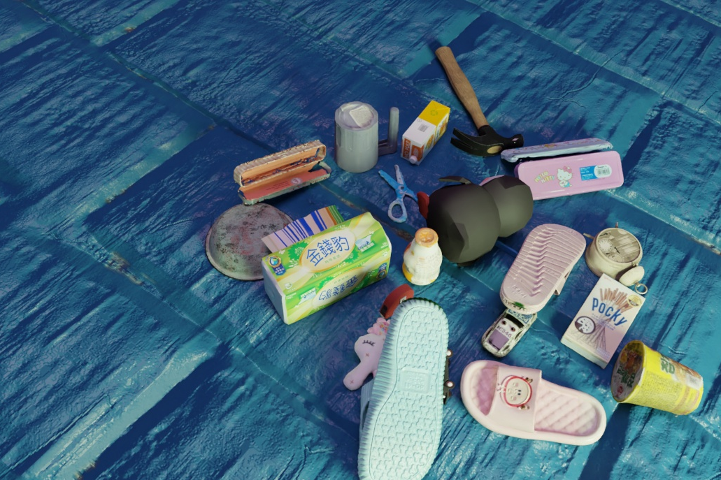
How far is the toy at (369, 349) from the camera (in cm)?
97.1
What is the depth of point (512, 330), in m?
1.000
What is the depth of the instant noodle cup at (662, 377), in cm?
96.6
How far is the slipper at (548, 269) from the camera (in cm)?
107.3
